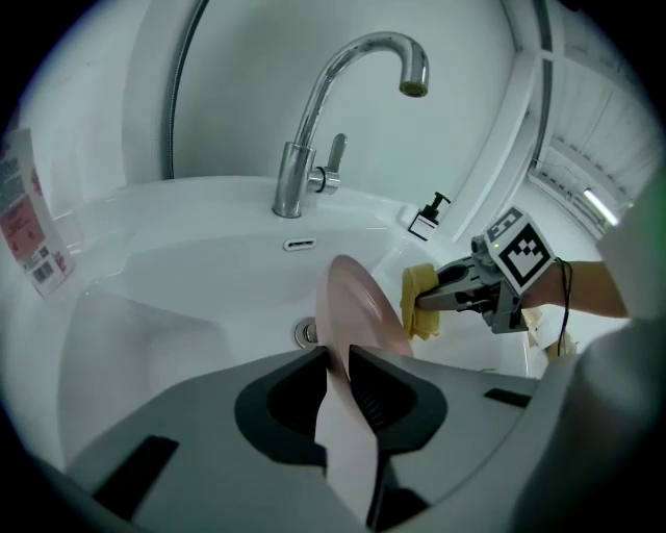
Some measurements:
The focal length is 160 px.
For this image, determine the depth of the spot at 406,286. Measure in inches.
8.7 in
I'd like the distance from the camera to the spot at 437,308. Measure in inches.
7.6 in
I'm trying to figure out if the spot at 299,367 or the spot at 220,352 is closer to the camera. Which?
the spot at 299,367
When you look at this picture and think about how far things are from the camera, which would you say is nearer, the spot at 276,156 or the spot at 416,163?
the spot at 276,156
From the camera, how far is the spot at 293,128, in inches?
12.0 in
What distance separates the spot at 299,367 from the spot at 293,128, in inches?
18.4 in
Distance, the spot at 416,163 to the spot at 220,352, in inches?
34.6 in
